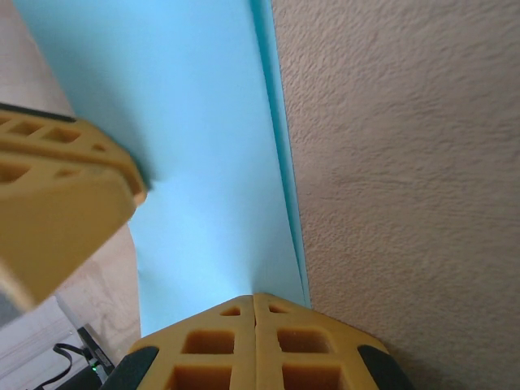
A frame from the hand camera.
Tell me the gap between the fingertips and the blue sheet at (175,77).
About 6.7 centimetres.
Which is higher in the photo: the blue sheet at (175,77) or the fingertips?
The blue sheet at (175,77).
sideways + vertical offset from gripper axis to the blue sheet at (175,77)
Left 2.0 centimetres, up 6.3 centimetres.
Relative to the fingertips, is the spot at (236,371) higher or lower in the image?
Lower.
